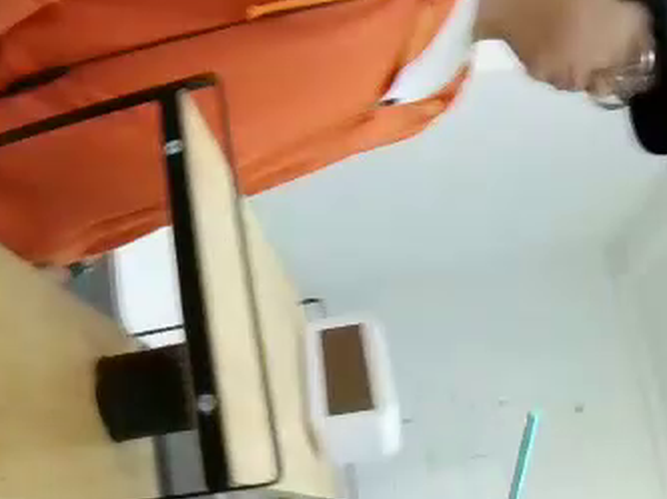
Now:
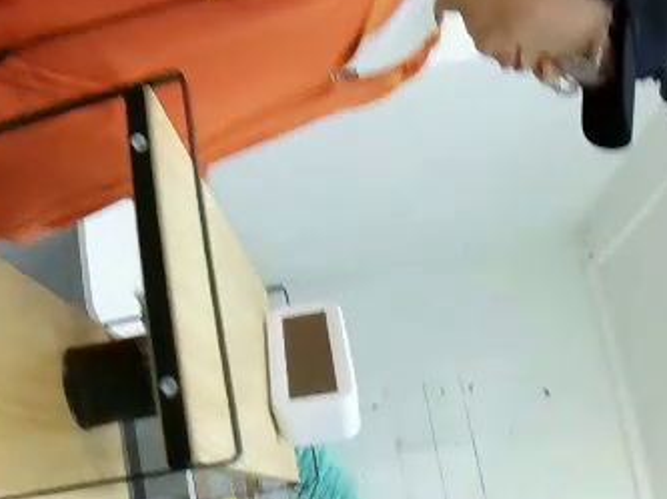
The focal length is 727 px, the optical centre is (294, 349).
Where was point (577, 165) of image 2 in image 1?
[610, 182]
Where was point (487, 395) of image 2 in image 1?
[520, 412]
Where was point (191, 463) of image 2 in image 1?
[229, 485]
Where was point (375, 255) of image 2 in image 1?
[408, 270]
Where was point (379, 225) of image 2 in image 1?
[413, 239]
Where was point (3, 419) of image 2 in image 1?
[31, 431]
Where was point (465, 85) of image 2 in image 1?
[500, 99]
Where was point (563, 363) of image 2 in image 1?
[596, 380]
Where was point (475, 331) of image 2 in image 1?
[508, 347]
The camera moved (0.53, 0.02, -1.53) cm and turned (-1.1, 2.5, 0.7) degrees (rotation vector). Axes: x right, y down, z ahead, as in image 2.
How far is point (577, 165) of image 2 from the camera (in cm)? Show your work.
In image 1: (610, 182)
Lens distortion: too large to triangulate
Depth by eye: about 312.1 cm
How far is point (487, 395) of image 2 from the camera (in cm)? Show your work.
In image 1: (520, 412)
Lens distortion: too large to triangulate
Depth by eye: about 373.1 cm
